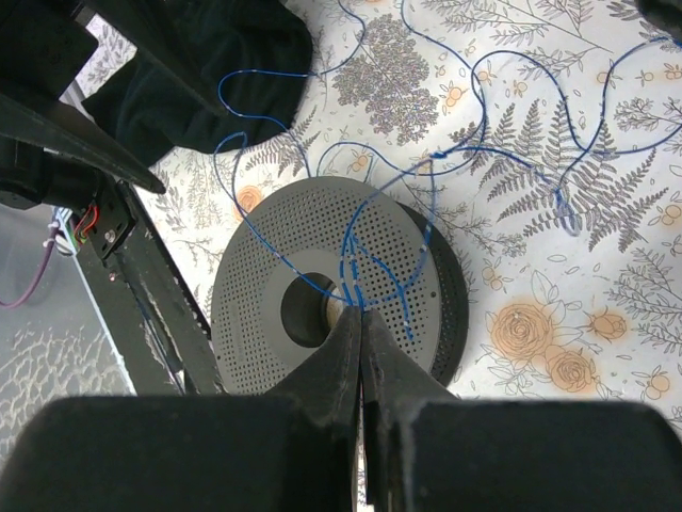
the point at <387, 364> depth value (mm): 94
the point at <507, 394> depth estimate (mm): 322
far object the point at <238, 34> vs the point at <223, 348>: point at <238, 34>
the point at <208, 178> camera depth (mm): 509
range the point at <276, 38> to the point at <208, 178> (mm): 161
